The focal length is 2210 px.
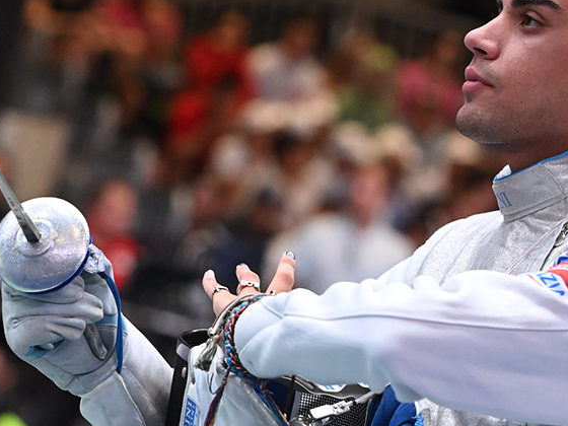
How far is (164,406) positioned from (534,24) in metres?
0.95

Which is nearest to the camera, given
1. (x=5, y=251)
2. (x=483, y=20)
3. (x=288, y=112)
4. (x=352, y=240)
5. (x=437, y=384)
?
(x=437, y=384)

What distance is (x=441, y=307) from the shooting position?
276cm

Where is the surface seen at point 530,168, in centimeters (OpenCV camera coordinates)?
(39, -7, 348)

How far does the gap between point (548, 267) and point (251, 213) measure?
28.0ft

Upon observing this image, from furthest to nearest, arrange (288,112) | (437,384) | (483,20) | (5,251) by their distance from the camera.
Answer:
(483,20), (288,112), (5,251), (437,384)

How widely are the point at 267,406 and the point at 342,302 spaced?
0.39 m

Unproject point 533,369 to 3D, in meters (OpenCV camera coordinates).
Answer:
(0.31, 0.20, 2.76)

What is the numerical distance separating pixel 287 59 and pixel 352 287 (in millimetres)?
11394

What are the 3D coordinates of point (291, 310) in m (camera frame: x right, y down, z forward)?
(0.01, 0.13, 2.93)

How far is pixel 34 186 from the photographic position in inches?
495

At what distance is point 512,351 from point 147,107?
34.4ft

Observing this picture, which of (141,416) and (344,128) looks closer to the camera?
(141,416)

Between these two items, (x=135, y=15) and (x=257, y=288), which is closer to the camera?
(x=257, y=288)

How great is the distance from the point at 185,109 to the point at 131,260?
7.90 ft

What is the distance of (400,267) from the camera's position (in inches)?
162

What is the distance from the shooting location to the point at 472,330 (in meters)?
2.74

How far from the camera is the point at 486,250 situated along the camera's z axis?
143 inches

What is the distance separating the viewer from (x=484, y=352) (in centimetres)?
274

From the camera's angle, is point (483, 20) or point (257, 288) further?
point (483, 20)

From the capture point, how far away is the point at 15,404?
10409 mm

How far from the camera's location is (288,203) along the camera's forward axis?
1235 centimetres

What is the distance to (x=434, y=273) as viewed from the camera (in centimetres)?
383
